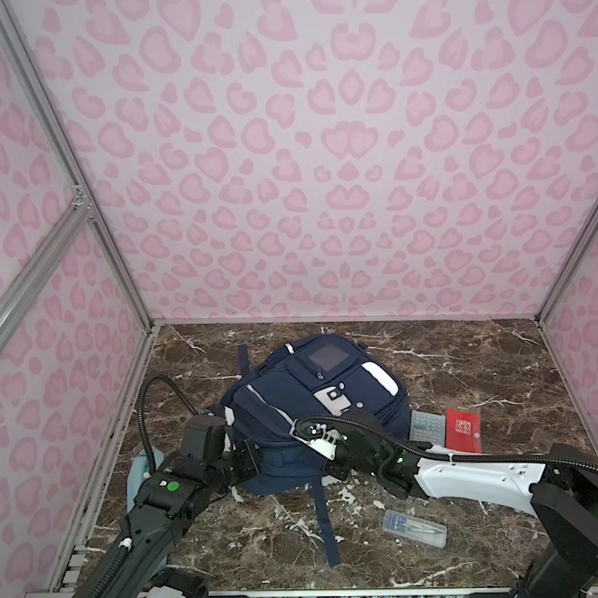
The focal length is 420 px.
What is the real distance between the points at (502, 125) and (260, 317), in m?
0.779
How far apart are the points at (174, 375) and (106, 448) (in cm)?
23.9
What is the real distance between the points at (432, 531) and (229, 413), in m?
0.470
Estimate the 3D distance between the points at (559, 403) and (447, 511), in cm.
42.3
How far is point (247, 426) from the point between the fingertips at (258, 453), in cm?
8.0
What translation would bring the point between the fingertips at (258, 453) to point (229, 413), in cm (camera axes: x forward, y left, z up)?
-4.3, 4.8, 8.6
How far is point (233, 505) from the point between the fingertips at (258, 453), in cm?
15.6
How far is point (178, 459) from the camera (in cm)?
61.4
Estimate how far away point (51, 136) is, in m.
0.835
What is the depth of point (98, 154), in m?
0.897
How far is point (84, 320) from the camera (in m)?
0.985
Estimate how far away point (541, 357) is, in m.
1.141
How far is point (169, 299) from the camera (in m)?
1.215
